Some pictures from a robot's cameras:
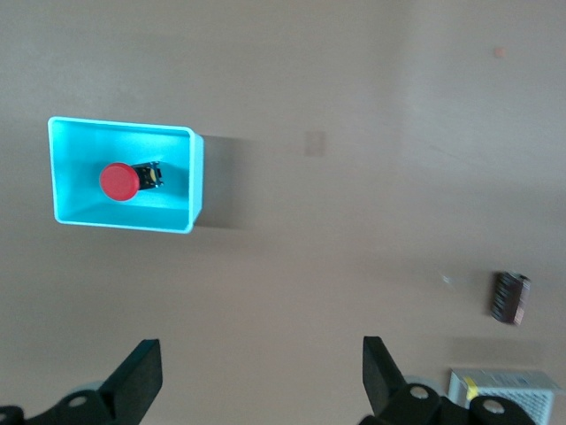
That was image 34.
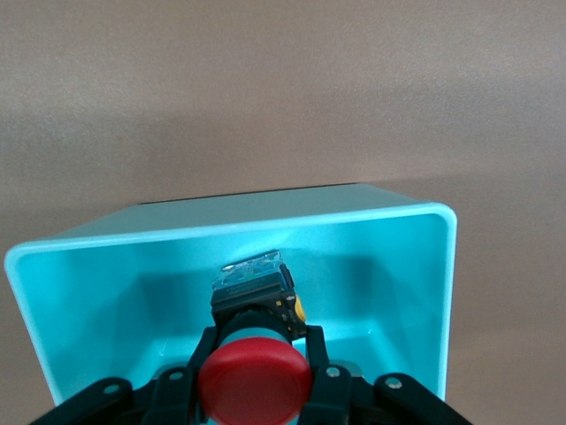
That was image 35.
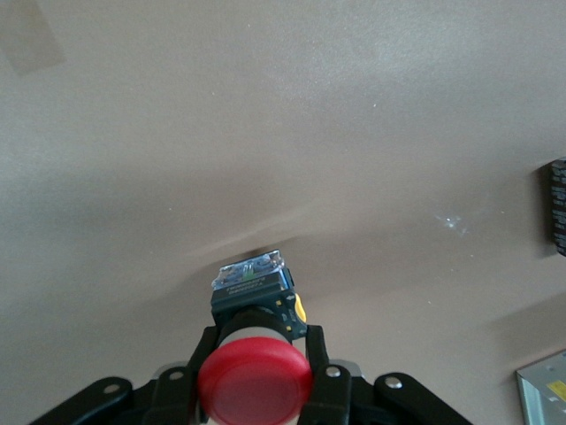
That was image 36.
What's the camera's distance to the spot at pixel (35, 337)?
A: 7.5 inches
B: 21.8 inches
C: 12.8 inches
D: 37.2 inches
A
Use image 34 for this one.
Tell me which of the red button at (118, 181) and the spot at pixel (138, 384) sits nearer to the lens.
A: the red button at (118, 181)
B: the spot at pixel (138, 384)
B
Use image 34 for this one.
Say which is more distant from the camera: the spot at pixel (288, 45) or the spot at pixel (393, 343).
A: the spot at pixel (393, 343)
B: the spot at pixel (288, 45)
A
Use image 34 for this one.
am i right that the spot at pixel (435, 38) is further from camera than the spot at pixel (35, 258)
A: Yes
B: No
B
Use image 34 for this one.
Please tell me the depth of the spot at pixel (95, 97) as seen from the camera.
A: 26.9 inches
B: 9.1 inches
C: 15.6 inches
C
